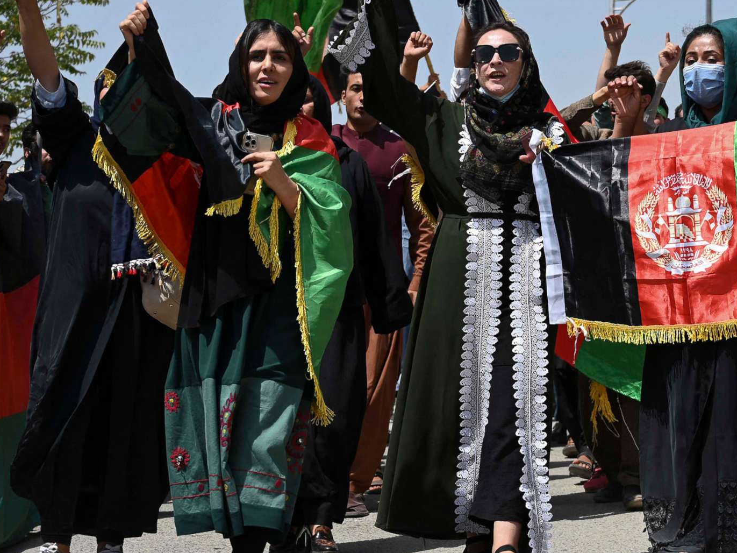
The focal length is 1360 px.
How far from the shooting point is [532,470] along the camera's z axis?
17.2 feet

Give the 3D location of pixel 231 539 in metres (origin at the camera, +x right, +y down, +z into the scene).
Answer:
(-0.45, 0.88, 4.68)

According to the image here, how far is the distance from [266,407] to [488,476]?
3.37 ft

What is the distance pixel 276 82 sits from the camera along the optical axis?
4.94m

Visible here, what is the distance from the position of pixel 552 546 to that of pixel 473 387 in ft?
3.81

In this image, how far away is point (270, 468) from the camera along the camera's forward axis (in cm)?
464

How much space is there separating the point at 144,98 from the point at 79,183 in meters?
1.30

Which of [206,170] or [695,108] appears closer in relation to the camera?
[206,170]

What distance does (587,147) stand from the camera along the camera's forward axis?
18.0 ft

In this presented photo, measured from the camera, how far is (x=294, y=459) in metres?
4.76

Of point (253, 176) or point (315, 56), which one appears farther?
point (315, 56)

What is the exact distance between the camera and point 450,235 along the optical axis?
5.50m

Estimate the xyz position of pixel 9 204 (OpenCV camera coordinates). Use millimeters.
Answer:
(-1836, -373, 7142)

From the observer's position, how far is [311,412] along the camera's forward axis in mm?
4908

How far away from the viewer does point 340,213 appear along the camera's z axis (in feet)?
16.3

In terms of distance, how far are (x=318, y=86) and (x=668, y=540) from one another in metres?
2.49

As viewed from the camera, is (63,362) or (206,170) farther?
(63,362)

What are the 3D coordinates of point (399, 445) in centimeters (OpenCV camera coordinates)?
(13, 67, 543)

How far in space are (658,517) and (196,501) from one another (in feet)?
5.63

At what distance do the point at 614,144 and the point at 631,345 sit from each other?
1099mm

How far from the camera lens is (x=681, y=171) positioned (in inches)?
209
